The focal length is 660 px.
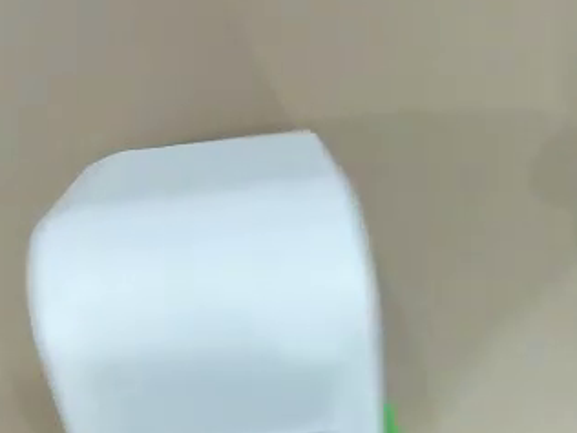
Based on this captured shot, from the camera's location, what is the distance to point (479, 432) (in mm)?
181

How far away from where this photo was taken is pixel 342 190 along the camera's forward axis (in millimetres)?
91

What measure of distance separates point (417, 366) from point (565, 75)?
0.276 feet

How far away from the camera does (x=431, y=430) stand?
0.179m

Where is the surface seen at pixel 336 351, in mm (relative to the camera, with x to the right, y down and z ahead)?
(7, 18, 87)

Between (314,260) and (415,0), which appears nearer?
(314,260)

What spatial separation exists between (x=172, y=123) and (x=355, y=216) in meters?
0.070

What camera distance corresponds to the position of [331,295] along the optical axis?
0.279 feet

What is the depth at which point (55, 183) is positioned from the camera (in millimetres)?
147

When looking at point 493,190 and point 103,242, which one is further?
point 493,190

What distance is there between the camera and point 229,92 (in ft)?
0.478

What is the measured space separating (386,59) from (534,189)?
5.1 cm

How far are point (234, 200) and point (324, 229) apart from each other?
0.041ft

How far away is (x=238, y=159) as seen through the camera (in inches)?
4.17

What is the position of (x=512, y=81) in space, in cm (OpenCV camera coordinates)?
(5.4, -3.3, 15.2)

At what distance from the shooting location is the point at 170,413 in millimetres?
87

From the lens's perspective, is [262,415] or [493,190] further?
[493,190]

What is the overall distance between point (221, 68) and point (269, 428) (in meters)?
0.084

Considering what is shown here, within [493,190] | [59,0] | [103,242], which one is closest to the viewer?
[103,242]

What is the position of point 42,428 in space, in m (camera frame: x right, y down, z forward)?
(-0.067, 0.058, 0.166)

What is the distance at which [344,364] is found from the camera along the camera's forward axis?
3.44 inches

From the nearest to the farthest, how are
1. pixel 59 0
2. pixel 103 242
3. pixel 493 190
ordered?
pixel 103 242
pixel 59 0
pixel 493 190
